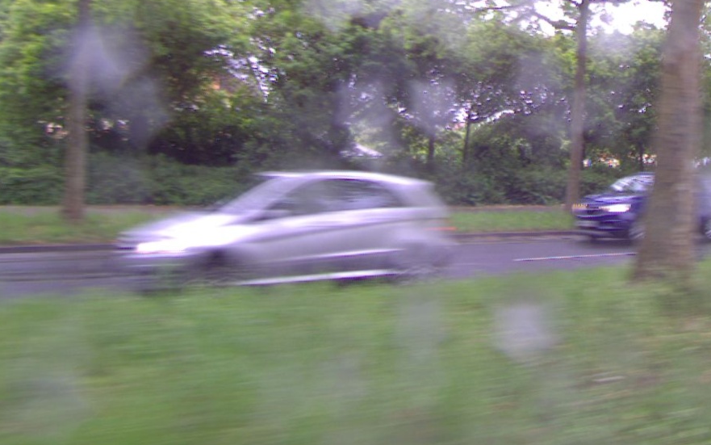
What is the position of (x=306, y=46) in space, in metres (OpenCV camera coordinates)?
(-1.46, -5.31, 25.37)

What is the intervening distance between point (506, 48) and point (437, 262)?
16026mm

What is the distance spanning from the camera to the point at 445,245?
11487 mm

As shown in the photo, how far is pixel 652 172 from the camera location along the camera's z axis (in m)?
6.55

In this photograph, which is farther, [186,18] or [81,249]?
[186,18]

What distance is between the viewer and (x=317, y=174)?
87.1 feet

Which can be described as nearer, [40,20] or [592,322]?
[592,322]

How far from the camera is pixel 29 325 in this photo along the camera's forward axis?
23.8ft

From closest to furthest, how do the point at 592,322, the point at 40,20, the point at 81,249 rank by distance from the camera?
the point at 592,322 < the point at 81,249 < the point at 40,20

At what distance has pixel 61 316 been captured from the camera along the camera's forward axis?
6562 millimetres

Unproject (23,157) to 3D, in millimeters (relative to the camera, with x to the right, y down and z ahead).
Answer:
(-8770, -1724, 23295)

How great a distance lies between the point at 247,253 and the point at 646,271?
5.72 m

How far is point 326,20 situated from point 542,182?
1145 centimetres

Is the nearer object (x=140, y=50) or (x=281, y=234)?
(x=281, y=234)

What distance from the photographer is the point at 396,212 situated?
11243 mm

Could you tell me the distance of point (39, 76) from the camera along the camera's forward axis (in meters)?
23.6

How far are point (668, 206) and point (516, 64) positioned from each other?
76.0 feet

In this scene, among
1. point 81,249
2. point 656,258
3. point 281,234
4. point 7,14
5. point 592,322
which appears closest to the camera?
point 592,322

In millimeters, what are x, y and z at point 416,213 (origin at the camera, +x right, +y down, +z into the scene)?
(884, -121, 11225)

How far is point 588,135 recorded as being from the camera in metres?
33.5

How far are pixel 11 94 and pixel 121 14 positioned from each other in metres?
4.44

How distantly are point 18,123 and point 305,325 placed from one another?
24.4 metres

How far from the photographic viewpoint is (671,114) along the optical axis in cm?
650
